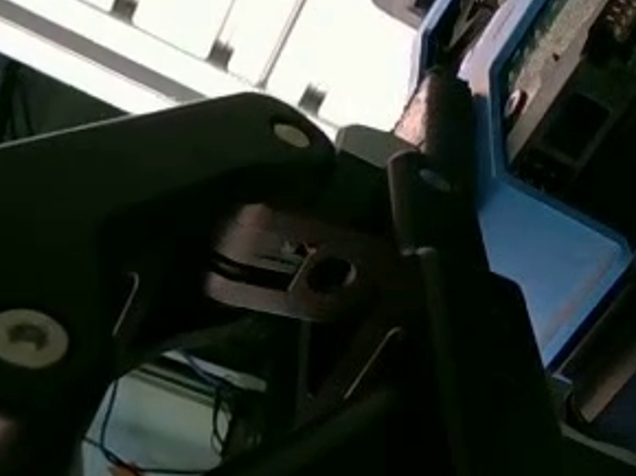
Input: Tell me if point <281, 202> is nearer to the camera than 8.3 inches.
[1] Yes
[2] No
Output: 1
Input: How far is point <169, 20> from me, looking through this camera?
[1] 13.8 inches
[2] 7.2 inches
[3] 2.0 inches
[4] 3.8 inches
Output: 1
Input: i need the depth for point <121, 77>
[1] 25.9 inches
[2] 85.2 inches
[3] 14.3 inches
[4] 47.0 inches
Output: 3
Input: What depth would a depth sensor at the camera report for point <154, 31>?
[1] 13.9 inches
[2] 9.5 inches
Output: 1
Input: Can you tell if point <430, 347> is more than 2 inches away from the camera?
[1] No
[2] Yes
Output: 2
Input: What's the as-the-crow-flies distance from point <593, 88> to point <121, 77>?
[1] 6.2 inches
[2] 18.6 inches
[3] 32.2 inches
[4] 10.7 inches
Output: 4
